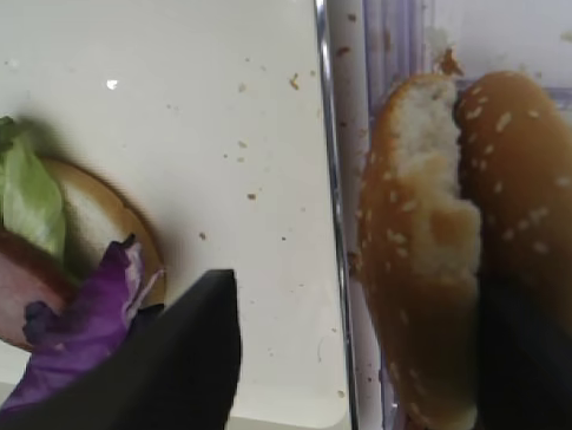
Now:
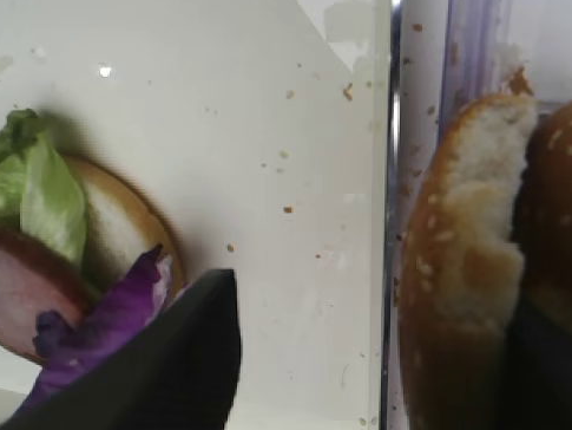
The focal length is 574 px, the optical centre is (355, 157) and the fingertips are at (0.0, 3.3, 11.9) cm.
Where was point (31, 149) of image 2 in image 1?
[8, 153]
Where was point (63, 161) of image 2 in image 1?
[40, 162]
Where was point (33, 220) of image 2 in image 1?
[15, 218]
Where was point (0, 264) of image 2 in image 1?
out of view
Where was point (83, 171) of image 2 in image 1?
[60, 171]
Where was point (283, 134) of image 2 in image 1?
[239, 125]
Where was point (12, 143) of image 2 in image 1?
out of view
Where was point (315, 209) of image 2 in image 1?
[276, 194]
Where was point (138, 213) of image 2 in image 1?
[113, 207]
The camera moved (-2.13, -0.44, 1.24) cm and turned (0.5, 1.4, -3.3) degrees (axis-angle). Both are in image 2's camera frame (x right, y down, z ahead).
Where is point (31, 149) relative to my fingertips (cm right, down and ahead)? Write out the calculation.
Same point in image 1: (8, 153)
Lens distortion: small
With the camera's turn undone = (8, 153) rotated by (-0.5, -1.4, 3.3) degrees = (-11, 137)
Parallax in x = -11 − 31 = -42 px
Pixels from centre = -11 − 355 = -366 px
Depth = (focal length × move right − pixels from centre × move ahead) / parallax = (574 × (-2.13) − (-366) × 1.24) / (-42) = (-1222.62 − (-453.84)) / (-42) = -768.78 / (-42) = 18.3 cm
Right of the camera = (x − centre x) × depth / focal length = (31 − 355) × 18.3 / 574 = -10.3 cm
Down from the camera = (y − centre y) × depth / focal length = (149 − 157) × 18.3 / 574 = -0.3 cm
From the fingertips = (right, down, depth) − fingertips = (-10.3, -0.3, 18.3) − (0.0, 3.3, 11.9) = (-10.3, -3.6, 6.4) cm
Between the fingers? no
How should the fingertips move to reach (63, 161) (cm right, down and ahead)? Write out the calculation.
Same point in image 1: (40, 162)
Lens distortion: small
With the camera's turn undone = (40, 162) rotated by (-0.5, -1.4, 3.3) degrees = (22, 148)
Parallax in x = 22 − 63 = -41 px
Pixels from centre = 22 − 355 = -333 px
Depth = (focal length × move right − pixels from centre × move ahead) / parallax = (574 × (-2.13) − (-333) × 1.24) / (-41) = (-1222.62 − (-412.92)) / (-41) = -809.7 / (-41) = 19.7 cm
Right of the camera = (x − centre x) × depth / focal length = (63 − 355) × 19.7 / 574 = -10.0 cm
Down from the camera = (y − centre y) × depth / focal length = (161 − 157) × 19.7 / 574 = 0.1 cm
From the fingertips = (right, down, depth) − fingertips = (-10.0, 0.1, 19.7) − (0.0, 3.3, 11.9) = (-10.0, -3.2, 7.8) cm
Between the fingers? no
